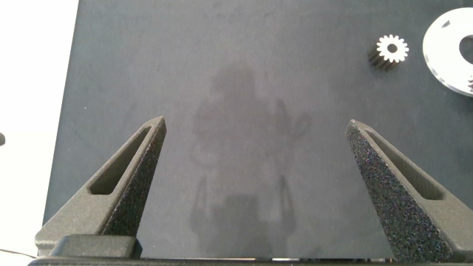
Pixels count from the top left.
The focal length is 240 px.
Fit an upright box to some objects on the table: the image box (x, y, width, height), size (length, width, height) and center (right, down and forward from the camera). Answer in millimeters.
small metal gear: [368, 35, 41, 36], [41, 39, 26], [212, -112, 336] mm

